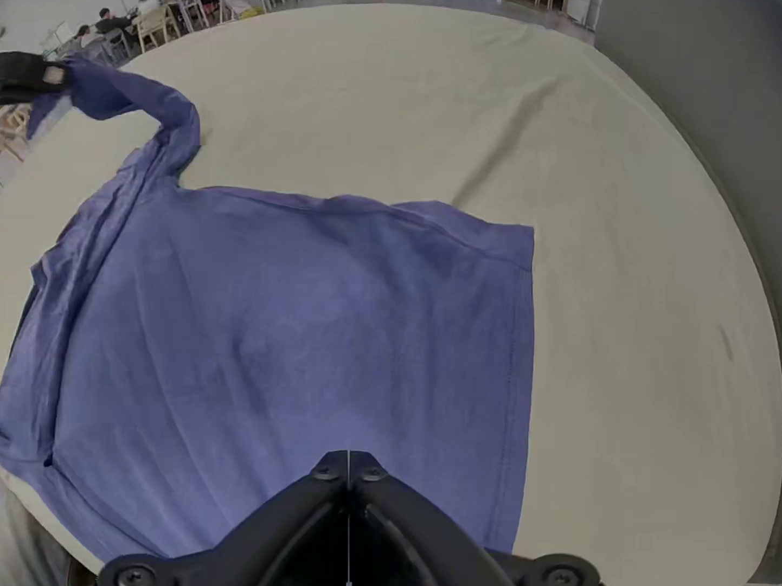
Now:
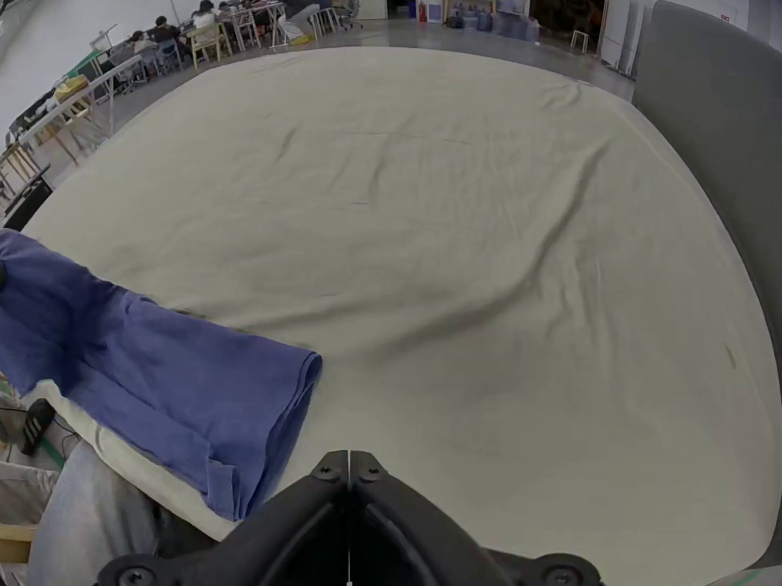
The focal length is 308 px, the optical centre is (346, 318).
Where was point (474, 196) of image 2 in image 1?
[359, 149]
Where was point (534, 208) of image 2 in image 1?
[444, 155]
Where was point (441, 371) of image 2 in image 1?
[270, 400]
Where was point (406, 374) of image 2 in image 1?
[227, 405]
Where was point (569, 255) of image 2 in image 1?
[490, 213]
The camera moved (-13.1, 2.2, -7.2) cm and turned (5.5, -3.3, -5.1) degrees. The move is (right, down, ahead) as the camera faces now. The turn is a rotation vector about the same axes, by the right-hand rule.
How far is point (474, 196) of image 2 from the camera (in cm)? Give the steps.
Match in image 1: (359, 149)
Lens distortion: too large to triangulate
Depth ≈ 38.1 cm
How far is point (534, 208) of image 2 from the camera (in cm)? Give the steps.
Match in image 1: (444, 155)
Lens distortion: too large to triangulate
Depth ≈ 36.1 cm
